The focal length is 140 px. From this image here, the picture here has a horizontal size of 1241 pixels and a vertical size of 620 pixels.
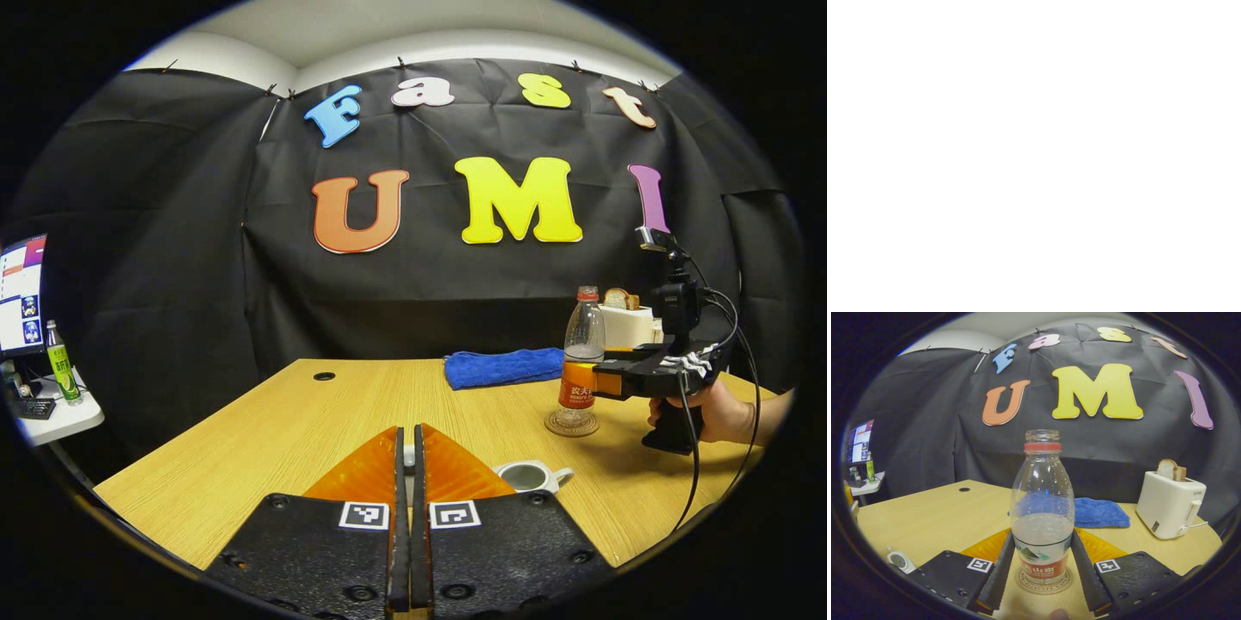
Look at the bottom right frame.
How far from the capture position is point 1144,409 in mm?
352

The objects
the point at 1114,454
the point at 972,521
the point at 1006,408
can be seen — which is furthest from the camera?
the point at 1006,408

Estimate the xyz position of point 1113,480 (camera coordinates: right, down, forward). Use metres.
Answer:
(0.283, 0.053, 0.458)

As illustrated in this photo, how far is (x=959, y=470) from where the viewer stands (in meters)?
0.74

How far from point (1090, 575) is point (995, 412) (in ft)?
2.51

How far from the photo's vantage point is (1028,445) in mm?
110

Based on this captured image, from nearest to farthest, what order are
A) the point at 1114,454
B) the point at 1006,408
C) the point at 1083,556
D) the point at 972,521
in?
the point at 1083,556 → the point at 972,521 → the point at 1114,454 → the point at 1006,408

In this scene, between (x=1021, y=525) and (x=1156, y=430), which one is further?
(x=1156, y=430)

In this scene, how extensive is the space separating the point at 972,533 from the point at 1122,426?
1.883 feet

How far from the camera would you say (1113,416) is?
16.73 inches

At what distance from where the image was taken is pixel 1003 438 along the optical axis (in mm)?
647

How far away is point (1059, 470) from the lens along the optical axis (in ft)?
0.36

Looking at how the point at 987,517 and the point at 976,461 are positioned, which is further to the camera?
the point at 976,461

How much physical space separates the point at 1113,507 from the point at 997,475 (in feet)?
1.80

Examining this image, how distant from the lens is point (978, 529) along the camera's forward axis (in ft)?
0.89

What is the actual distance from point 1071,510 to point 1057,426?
0.49m

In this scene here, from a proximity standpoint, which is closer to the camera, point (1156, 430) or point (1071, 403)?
point (1156, 430)

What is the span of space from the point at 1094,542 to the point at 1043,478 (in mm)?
77

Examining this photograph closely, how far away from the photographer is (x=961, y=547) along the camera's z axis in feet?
0.65

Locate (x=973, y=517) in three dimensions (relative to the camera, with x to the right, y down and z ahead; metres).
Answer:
(-0.171, 0.152, 0.329)

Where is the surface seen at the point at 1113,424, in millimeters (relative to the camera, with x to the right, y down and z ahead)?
(270, -174, 430)

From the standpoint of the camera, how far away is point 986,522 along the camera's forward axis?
1.020 feet

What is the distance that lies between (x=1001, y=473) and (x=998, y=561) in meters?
0.62
